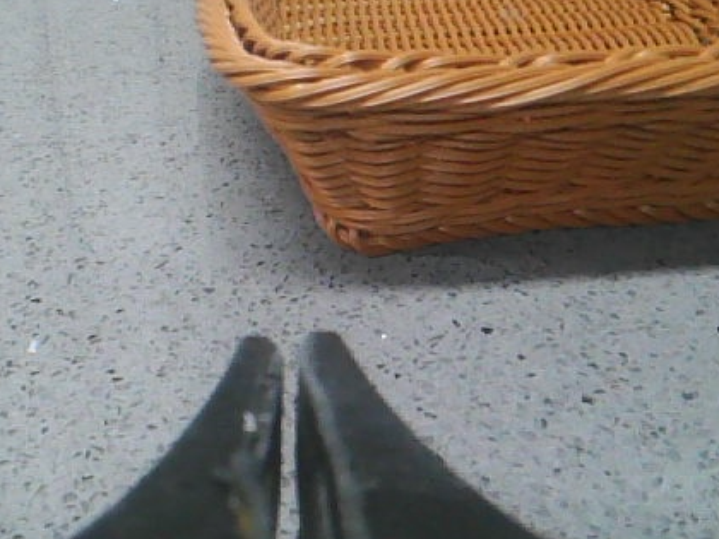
Depth-wise, how much farther is pixel x=96, y=411 than pixel x=365, y=435? Use millimetres. Spell it out. Answer: one hundred seven millimetres
Tell me the distance between pixel x=322, y=144 and pixel x=96, y=411. Use millimetres. Spell it out. Answer: eighty-one millimetres
In this picture, how far from the camera is pixel x=360, y=531? Use millimetres. Spell it out. Answer: sixty-eight millimetres
Pixel x=365, y=435 and pixel x=257, y=332: distance? Use millimetres. Spell it out. Answer: one hundred thirty-three millimetres
i need the depth for pixel x=238, y=302
Use millimetres. Spell it out. Answer: two hundred twenty-six millimetres
